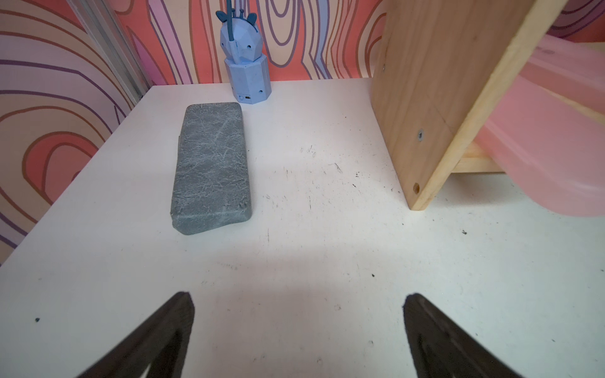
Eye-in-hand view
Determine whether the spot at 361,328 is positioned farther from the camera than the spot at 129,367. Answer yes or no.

Yes.

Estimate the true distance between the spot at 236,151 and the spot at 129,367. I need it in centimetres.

18.5 cm.

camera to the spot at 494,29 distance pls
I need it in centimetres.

10.9 cm.

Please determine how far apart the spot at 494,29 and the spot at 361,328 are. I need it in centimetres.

18.4 cm.

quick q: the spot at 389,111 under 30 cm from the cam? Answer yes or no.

Yes.

